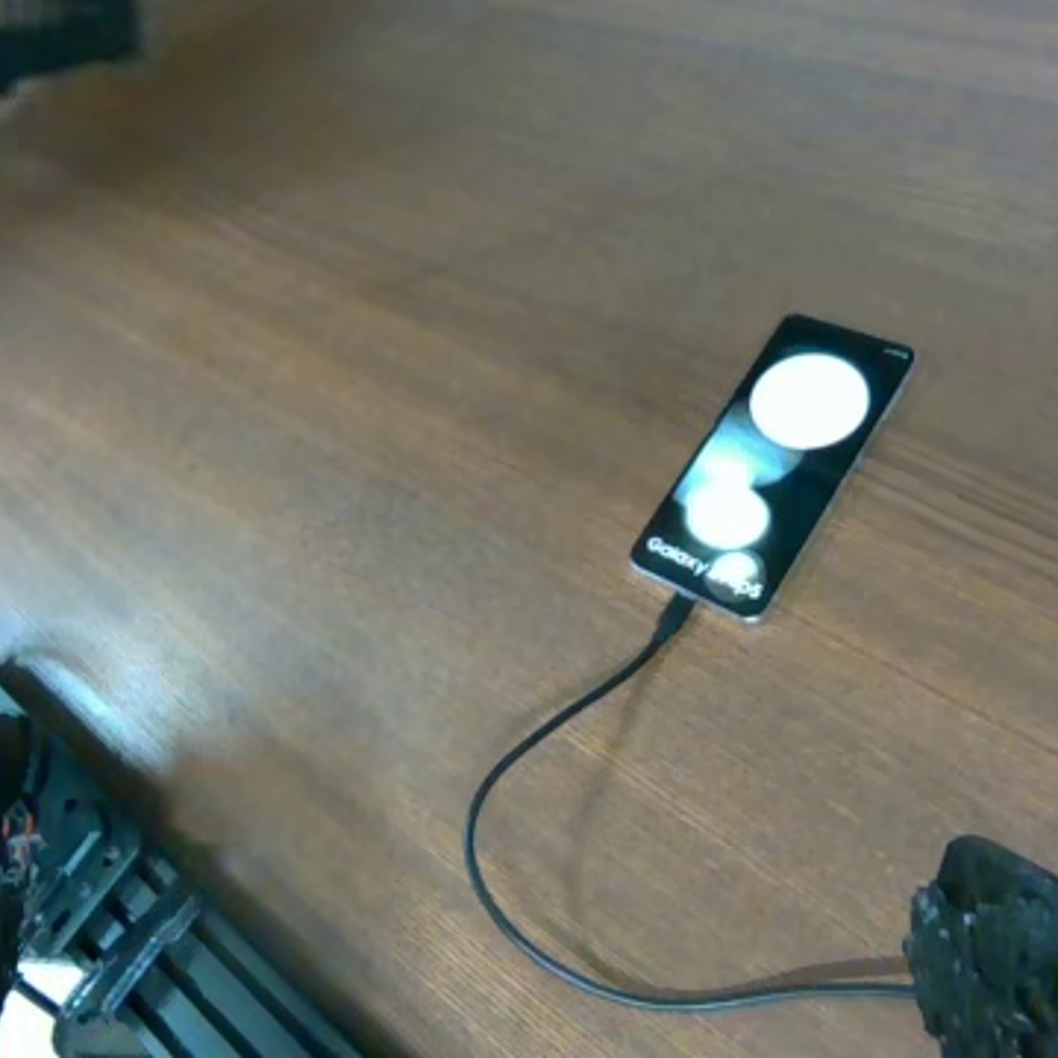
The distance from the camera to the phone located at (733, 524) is 45.5 centimeters.
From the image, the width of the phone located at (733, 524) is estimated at 7.0 centimeters.
